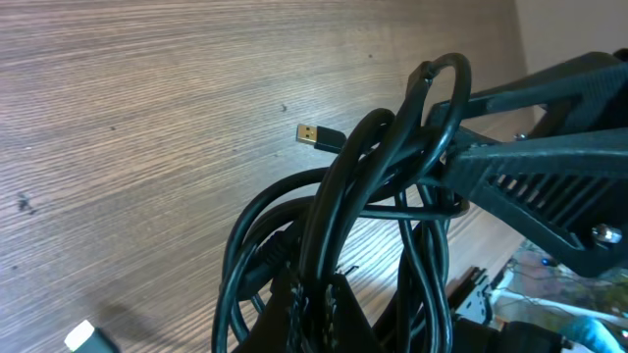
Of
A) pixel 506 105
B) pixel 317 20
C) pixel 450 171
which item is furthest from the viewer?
pixel 317 20

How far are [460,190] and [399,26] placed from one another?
422 millimetres

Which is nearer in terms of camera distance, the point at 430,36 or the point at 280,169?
the point at 280,169

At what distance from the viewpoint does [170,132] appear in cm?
27.9

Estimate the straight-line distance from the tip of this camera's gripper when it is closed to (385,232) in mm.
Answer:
362

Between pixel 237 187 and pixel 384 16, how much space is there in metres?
0.325

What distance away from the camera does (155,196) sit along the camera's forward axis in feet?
0.890

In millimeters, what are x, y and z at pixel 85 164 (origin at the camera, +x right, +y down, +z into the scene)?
(-176, -10, 243)

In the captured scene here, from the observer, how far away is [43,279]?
0.743 ft

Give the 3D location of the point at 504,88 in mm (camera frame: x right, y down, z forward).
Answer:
(84, -39, 139)

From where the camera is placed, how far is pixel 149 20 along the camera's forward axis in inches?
10.68

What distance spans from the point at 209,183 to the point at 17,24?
0.577 ft

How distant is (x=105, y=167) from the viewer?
250mm

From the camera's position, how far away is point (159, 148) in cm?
27.4

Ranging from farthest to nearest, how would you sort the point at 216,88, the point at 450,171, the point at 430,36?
the point at 430,36 > the point at 216,88 > the point at 450,171

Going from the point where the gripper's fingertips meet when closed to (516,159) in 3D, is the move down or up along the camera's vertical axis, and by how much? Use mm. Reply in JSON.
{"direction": "up", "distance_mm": 40}

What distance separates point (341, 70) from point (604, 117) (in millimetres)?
297

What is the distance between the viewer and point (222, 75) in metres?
0.308

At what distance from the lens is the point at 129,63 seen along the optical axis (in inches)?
10.28

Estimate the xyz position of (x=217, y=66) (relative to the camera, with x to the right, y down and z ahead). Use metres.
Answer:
(-0.094, -0.107, 0.305)

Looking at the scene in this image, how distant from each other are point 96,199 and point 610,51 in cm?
88.5

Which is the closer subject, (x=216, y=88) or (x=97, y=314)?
(x=97, y=314)

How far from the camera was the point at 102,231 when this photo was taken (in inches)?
9.76

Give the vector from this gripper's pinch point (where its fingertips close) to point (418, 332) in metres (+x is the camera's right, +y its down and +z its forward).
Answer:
(0.047, 0.036, 0.046)

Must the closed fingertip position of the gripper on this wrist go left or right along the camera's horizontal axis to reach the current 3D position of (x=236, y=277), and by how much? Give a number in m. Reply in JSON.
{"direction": "left", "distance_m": 0.029}

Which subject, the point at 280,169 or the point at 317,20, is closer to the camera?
the point at 280,169

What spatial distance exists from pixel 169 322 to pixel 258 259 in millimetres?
207
